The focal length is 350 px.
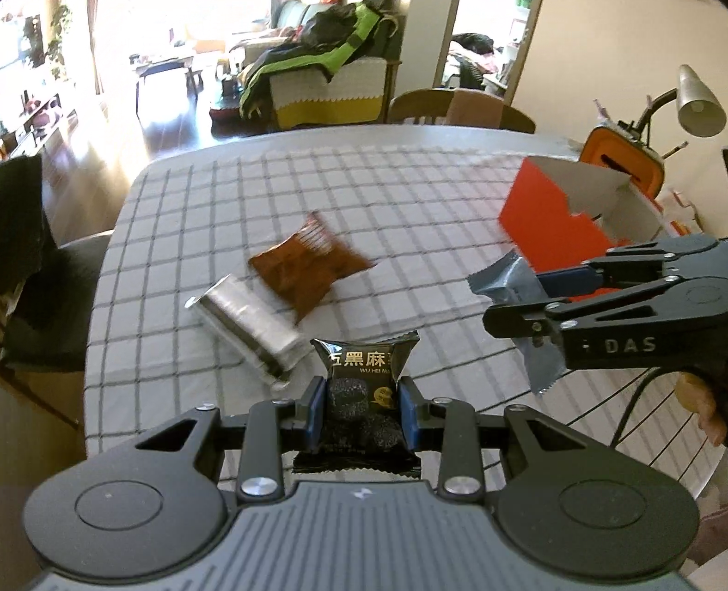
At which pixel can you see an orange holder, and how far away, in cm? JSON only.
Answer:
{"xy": [624, 156], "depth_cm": 51.2}

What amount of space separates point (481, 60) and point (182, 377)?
12.690 ft

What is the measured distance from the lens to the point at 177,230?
1.236ft

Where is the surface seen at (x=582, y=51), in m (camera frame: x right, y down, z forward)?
(0.773, -0.870, 0.809)

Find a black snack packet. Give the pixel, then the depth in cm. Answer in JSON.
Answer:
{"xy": [365, 364], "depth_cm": 14.6}

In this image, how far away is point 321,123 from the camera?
74.47 inches

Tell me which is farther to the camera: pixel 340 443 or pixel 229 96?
pixel 229 96

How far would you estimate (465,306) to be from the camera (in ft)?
1.155

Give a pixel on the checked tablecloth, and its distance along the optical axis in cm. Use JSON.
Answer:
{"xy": [412, 193], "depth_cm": 47.4}

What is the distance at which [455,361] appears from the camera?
30.7cm

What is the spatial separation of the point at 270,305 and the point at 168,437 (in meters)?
0.253

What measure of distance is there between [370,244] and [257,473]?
0.346m

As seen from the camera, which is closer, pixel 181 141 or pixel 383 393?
pixel 383 393

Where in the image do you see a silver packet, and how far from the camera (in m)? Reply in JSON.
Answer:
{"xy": [254, 318], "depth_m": 0.288}

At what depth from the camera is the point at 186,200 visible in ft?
1.365

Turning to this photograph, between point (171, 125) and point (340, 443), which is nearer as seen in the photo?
point (340, 443)

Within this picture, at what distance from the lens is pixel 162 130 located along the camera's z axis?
2263mm

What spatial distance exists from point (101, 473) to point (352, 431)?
97mm

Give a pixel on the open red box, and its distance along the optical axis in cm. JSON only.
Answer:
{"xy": [550, 225], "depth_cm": 36.4}

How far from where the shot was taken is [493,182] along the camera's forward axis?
0.535 metres

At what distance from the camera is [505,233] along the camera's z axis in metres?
0.445

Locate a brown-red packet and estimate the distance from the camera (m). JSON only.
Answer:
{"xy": [310, 271], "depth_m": 0.304}

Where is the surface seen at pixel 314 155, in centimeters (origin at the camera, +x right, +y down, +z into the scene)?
(-7.9, -22.3, 51.6)
